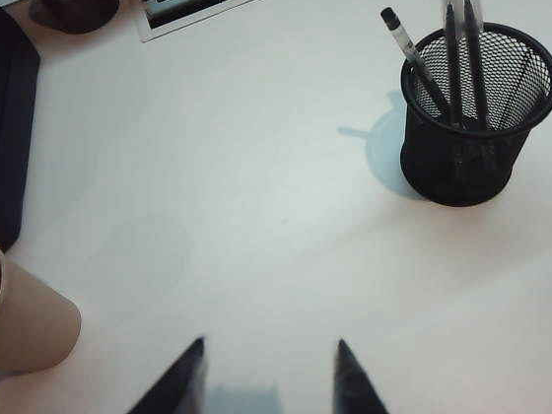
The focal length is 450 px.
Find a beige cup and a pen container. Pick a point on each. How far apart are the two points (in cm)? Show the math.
Beige cup: pixel (34, 320), depth ≈ 27.6 cm
Pen container: pixel (456, 165), depth ≈ 29.5 cm
Difference across the image ≈ 28.3 cm
Depth difference = 29.5 − 27.6 = 1.9 cm
Straight-line distance = √(difference across the image² + depth difference²) = √(28.3² + 1.9²) = 28.4 cm
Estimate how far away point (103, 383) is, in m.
0.306
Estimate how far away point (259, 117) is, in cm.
40.1
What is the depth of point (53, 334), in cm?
29.7
